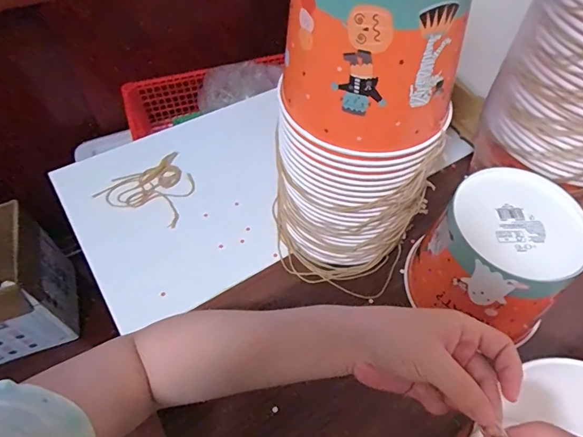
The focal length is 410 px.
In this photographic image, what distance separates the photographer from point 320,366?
298 millimetres

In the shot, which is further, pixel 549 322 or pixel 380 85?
pixel 549 322

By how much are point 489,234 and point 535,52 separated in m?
0.170

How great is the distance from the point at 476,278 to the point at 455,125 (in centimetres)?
33.0

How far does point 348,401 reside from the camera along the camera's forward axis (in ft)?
1.339

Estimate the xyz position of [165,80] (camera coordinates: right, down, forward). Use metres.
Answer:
(-0.316, -0.349, 1.073)

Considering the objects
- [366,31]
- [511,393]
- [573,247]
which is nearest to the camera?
[511,393]

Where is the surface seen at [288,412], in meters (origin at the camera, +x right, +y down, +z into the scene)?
(-0.002, 0.189, 0.403)

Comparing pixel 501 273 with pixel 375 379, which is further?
pixel 501 273

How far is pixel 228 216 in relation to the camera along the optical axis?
21.31 inches

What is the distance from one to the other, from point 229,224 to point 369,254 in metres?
0.182

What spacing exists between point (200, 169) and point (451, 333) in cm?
41.9

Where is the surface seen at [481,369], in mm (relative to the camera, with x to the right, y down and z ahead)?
(131, 104, 273)

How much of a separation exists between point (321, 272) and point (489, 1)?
48.8 cm

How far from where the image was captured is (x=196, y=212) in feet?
1.787

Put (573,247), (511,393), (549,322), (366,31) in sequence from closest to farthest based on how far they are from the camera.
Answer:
(511,393) < (366,31) < (573,247) < (549,322)

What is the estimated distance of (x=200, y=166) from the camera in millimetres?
590

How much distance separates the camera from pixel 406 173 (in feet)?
1.225

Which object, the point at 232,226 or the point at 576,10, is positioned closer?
the point at 576,10

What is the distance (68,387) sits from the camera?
0.334m

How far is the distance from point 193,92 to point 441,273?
93.2cm

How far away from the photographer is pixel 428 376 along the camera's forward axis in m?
0.253

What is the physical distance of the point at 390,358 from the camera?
0.864 feet
